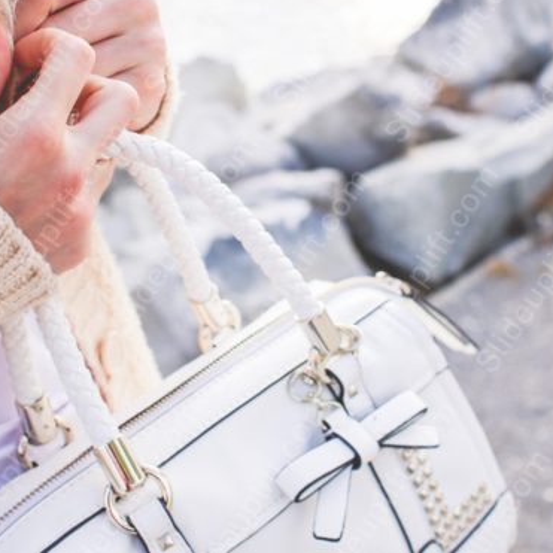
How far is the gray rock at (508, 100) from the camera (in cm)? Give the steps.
Edges: (469, 106), (539, 96)
True span ≈ 24.2 cm
Span in pixels = √((539 - 469)² + (106 - 96)²) = 71 px
Focal length ≈ 1030 px
Depth = focal length × true span / span in pixels = 1030 × 24.2 / 71 = 351.1 cm
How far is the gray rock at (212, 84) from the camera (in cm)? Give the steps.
Edges: (178, 83), (244, 84)
True span ≈ 22.8 cm
Span in pixels = √((244 - 178)² + (84 - 83)²) = 66 px
Depth = focal length × true span / span in pixels = 1030 × 22.8 / 66 = 355.8 cm
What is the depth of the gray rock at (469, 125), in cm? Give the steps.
Edges: (421, 123), (506, 123)
True span ≈ 28.1 cm
Span in pixels = 506 - 421 = 85 px
Depth = focal length × true span / span in pixels = 1030 × 28.1 / 85 = 340.5 cm
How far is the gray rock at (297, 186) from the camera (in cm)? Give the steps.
Edges: (232, 187), (345, 187)
True span ≈ 32.7 cm
Span in pixels = 345 - 232 = 113 px
Depth = focal length × true span / span in pixels = 1030 × 32.7 / 113 = 298.1 cm
